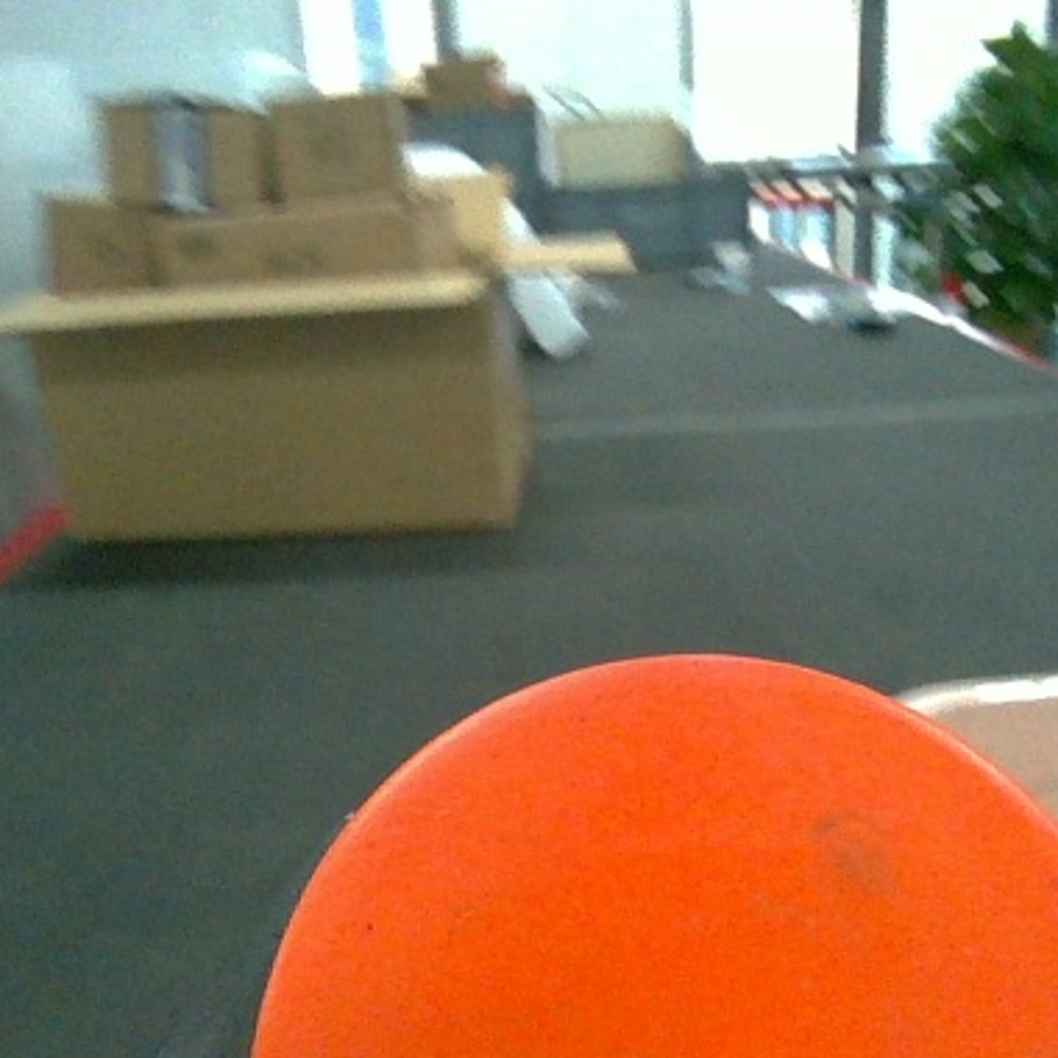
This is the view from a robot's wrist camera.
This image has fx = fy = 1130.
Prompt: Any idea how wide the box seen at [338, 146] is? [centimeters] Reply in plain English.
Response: From the image, the width of the box seen at [338, 146] is estimated at 8.4 cm.

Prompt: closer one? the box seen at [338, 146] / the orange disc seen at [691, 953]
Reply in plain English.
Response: Of the box seen at [338, 146] and the orange disc seen at [691, 953], nearest the camera position is the orange disc.

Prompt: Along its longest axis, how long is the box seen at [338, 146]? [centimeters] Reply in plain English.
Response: At its longest, the box seen at [338, 146] measures roughly 12.3 cm.

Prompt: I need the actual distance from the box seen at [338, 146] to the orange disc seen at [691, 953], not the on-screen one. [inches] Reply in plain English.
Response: The direct distance between the box seen at [338, 146] and the orange disc seen at [691, 953] works out to 43.2 in.

